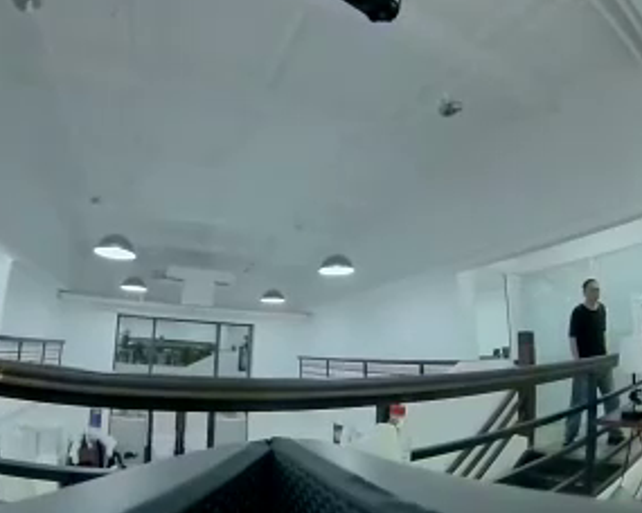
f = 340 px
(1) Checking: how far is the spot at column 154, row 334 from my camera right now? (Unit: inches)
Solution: 250.8 inches
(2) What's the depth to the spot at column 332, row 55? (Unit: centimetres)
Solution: 283.3 centimetres
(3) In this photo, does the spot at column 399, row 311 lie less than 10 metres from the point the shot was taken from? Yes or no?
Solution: yes
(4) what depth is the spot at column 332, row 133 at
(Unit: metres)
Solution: 3.902 metres
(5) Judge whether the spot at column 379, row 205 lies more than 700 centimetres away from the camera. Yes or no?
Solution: no
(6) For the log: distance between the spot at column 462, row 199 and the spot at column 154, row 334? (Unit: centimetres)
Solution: 616.3 centimetres
